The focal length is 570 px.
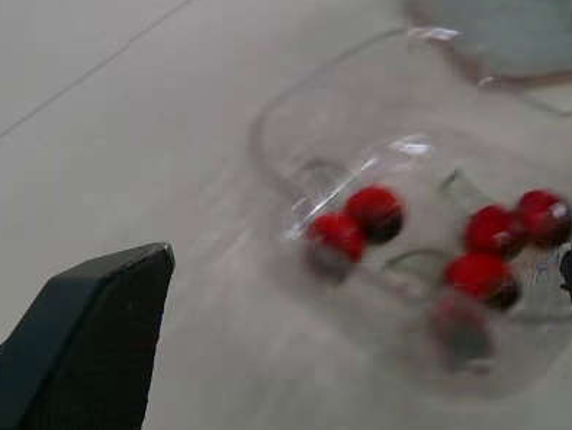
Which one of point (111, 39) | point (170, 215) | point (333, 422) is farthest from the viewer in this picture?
point (111, 39)

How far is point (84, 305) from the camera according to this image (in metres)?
0.071

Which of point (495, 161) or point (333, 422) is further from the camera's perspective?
point (495, 161)

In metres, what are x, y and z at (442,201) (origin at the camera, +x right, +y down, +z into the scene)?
(0.088, -0.008, 0.318)

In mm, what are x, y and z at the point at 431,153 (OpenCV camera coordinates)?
(88, -37, 342)

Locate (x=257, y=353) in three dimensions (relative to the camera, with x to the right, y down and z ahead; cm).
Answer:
(-1.2, 6.0, 24.8)

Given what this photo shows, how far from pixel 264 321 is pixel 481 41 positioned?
0.239 meters

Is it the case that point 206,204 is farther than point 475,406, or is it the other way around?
point 206,204

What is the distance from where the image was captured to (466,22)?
0.373 m

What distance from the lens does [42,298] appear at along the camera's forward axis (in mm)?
74

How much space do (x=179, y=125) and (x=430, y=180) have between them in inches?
5.97

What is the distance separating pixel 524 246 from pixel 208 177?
171mm

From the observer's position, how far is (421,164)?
0.335 metres

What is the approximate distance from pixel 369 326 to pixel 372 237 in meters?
0.046

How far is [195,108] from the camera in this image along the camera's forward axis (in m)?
0.357

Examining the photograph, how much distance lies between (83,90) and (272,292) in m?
0.191

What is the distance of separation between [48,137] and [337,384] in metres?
0.217

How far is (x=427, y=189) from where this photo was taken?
322 millimetres

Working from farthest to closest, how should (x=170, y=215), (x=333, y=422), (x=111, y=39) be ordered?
(x=111, y=39)
(x=170, y=215)
(x=333, y=422)

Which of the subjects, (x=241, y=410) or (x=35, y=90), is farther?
(x=35, y=90)

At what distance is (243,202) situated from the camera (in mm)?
302

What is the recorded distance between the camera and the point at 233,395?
23.4 cm

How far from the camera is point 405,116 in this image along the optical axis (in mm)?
362
